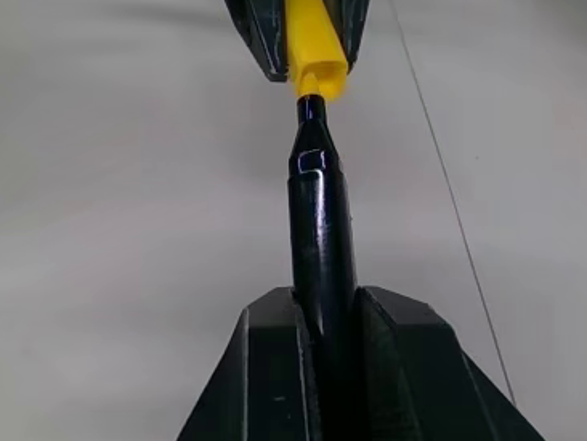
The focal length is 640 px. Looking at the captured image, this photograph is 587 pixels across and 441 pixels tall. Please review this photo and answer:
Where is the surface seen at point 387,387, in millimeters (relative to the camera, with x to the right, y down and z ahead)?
(11, 19, 73)

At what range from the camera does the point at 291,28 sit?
0.13m

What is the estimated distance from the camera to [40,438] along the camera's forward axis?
18.6 cm

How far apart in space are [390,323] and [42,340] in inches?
6.26

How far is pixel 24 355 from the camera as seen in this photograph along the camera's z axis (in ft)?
0.65

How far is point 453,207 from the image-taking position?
0.32 m

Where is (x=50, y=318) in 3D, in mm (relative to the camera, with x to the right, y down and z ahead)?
(-82, 33, 206)

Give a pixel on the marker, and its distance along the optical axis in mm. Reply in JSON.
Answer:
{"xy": [318, 239], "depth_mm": 98}

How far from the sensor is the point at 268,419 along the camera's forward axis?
63mm

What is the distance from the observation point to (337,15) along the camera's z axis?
0.428ft

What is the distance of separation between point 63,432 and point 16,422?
0.01 meters

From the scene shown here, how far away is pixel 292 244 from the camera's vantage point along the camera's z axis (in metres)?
0.10

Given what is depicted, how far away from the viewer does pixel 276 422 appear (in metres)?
0.06

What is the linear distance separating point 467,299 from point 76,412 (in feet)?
0.59
